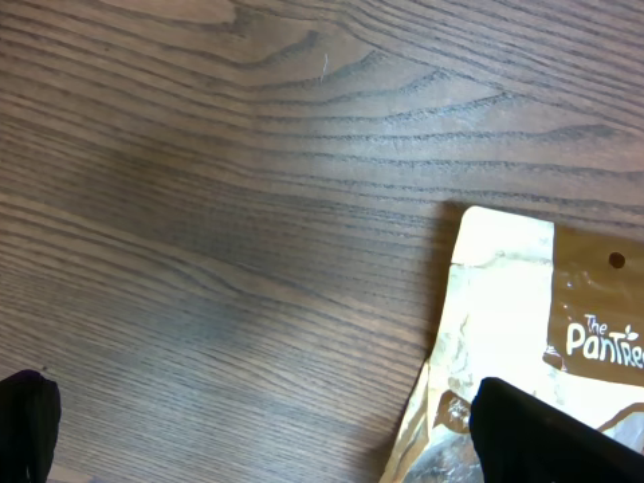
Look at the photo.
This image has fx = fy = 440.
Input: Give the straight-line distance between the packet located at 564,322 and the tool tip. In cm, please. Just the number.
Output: 16.5
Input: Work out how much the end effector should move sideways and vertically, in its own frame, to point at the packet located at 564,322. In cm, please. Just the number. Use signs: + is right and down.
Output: (13.5, 4.4)
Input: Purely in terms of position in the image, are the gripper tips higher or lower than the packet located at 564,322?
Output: lower
